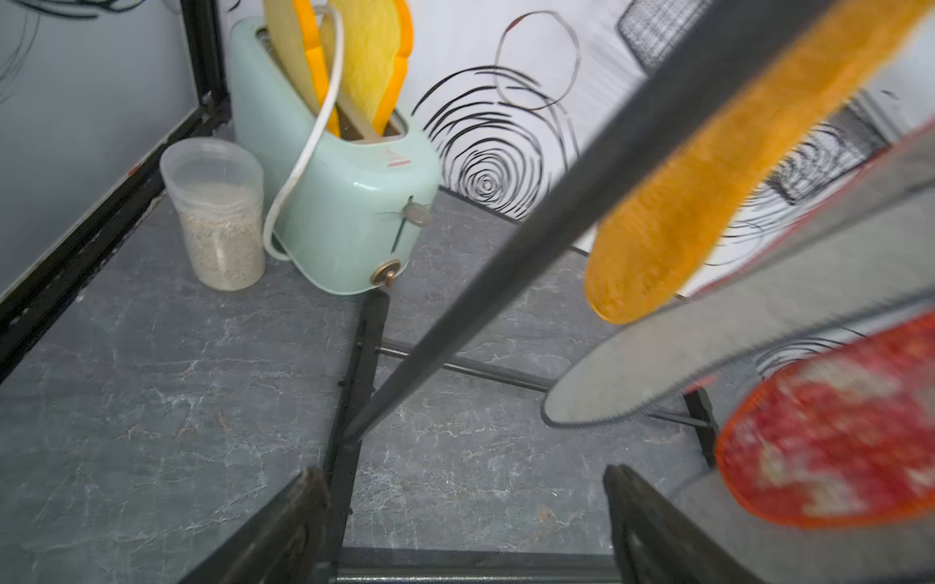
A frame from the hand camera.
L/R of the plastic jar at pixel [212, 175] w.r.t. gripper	left
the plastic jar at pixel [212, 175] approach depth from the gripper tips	21 centimeters
